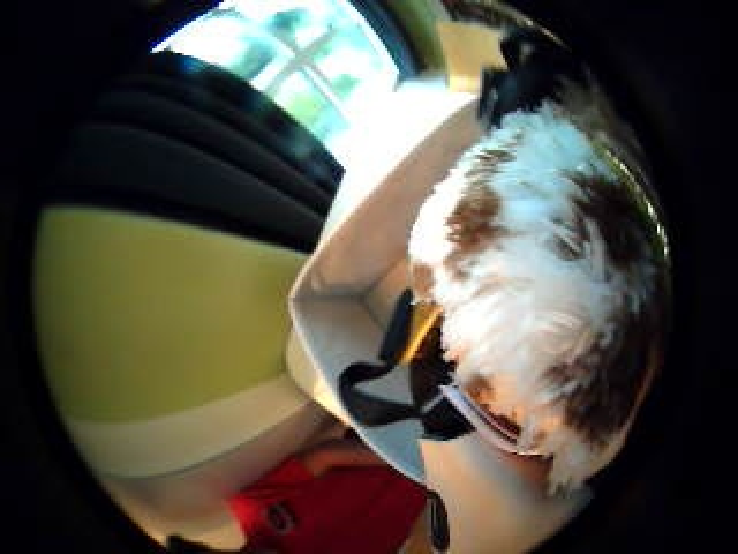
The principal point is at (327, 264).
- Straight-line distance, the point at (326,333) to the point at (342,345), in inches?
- 1 in.
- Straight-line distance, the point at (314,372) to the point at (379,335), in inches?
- 9 in.
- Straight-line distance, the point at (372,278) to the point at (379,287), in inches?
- 1 in.
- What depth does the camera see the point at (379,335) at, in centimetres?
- 27 cm.
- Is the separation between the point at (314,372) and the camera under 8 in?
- No.
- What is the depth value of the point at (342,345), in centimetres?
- 21 cm.
